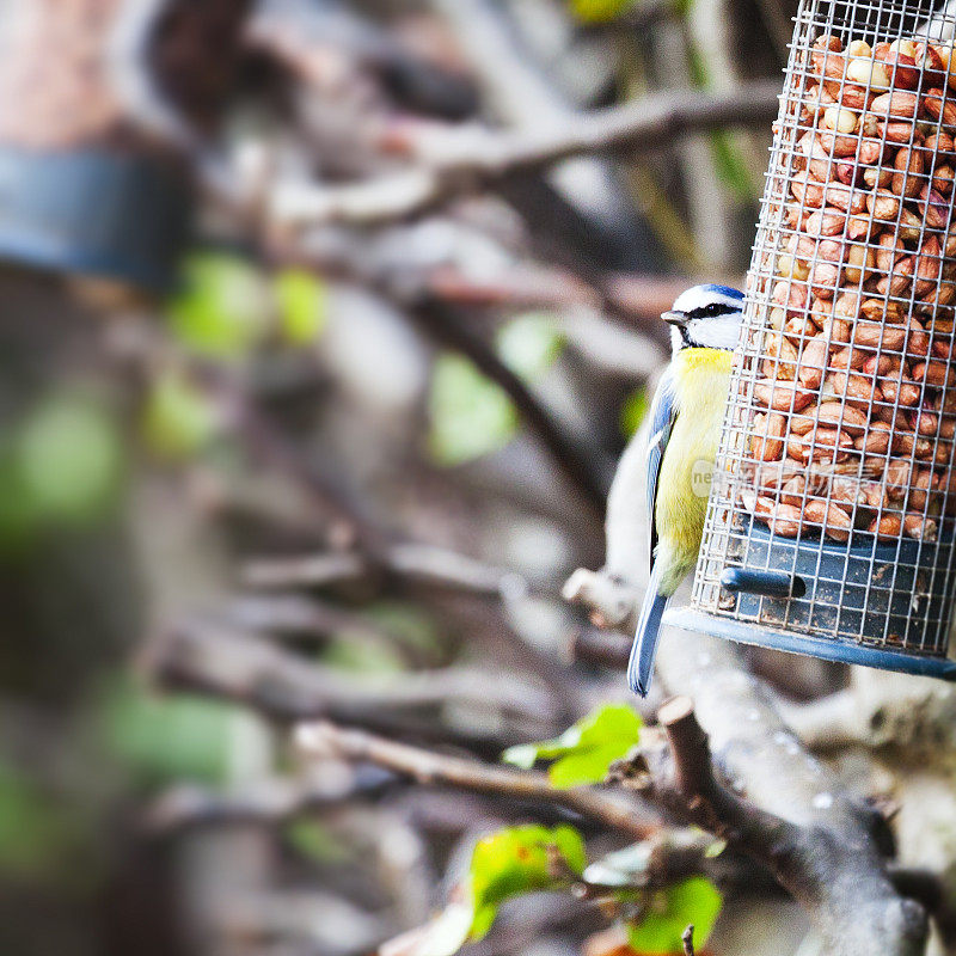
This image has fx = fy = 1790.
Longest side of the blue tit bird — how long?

I'd guess 11.5cm.

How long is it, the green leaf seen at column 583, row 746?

Looks like 3.4cm.

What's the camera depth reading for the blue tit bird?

It's about 49.5cm away.

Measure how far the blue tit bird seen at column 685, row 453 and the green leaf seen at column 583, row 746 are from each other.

Looks like 9.9cm.

